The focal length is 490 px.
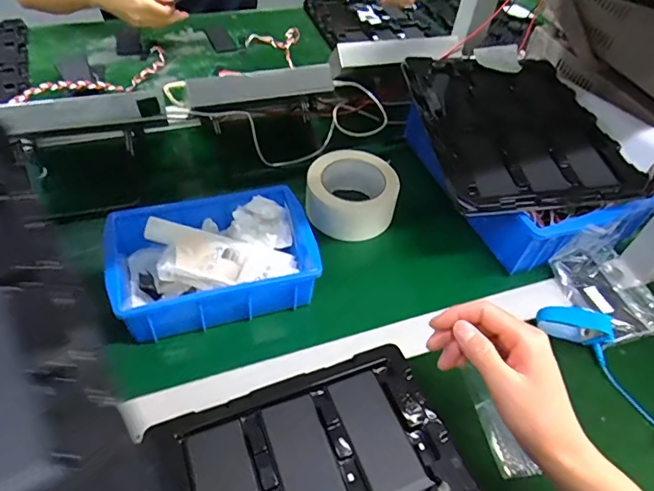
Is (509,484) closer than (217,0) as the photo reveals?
Yes

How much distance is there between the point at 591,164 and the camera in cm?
54.5

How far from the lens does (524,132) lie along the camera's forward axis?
569mm

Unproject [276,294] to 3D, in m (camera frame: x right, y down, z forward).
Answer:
(-0.050, 0.048, 0.486)

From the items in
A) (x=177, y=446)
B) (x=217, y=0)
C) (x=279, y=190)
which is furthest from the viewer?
(x=217, y=0)

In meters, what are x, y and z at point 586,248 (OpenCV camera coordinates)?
(0.309, 0.003, 0.584)

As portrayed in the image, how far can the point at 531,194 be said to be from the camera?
0.52m

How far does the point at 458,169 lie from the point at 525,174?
0.07 m

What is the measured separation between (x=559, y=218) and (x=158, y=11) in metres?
0.66

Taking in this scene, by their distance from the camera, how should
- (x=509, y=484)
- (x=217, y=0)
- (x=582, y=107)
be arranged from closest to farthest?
(x=509, y=484) → (x=582, y=107) → (x=217, y=0)

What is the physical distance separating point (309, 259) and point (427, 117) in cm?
23.9

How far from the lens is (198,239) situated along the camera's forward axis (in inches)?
19.70

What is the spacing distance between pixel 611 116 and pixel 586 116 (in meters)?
0.03

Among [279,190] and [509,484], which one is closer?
[509,484]

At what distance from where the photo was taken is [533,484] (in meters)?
0.42

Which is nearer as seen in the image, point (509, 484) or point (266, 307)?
point (509, 484)

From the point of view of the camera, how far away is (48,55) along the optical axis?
79.1 cm

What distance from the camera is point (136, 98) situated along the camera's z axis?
57.2 cm

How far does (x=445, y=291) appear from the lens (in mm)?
607

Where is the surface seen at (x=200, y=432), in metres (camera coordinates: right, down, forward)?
(-0.096, 0.142, 0.373)

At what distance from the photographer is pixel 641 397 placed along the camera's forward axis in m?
0.48

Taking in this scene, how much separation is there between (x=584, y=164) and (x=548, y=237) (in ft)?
0.32

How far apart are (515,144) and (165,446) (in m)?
0.47
